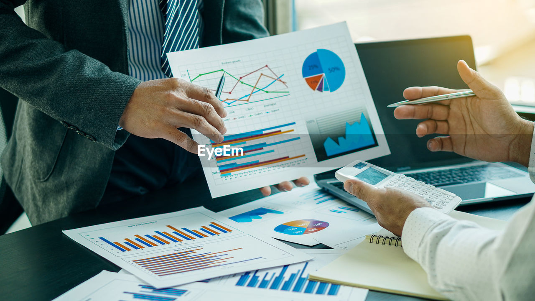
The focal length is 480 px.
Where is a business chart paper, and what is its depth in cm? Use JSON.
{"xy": [183, 246], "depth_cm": 63.0}
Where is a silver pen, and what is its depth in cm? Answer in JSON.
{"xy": [434, 98], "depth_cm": 76.0}
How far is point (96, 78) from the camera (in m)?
0.678
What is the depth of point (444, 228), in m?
0.531
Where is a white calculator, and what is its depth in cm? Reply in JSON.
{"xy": [399, 181], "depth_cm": 69.5}
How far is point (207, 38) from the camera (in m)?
0.911
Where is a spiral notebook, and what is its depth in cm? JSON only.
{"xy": [388, 264], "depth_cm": 56.9}
